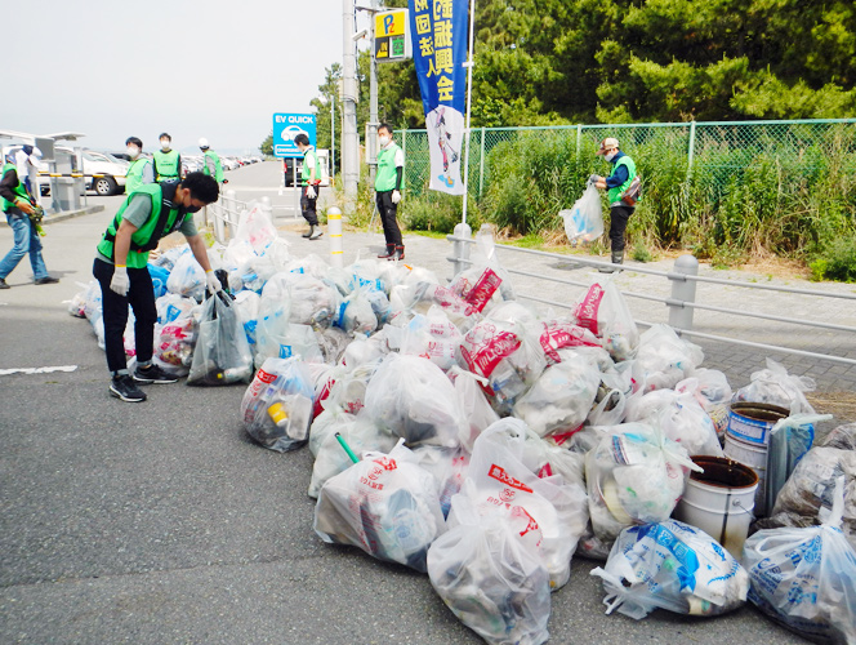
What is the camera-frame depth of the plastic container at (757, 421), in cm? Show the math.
Edges: (728, 416), (788, 416)
Real size across the view ≈ 30.8 cm
Size in the image = 788 - 728 = 60 px
Focal length ≈ 660 px
Depth = focal length * real size / size in the image = 660 * 30.8 / 60 = 338.8 cm
